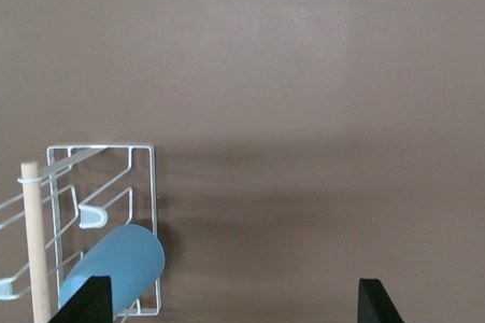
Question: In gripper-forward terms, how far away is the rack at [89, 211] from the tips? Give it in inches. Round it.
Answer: 9

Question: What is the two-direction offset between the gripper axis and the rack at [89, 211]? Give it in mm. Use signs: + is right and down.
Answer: [-151, 35]

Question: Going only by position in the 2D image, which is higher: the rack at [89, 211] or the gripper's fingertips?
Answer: the rack at [89, 211]

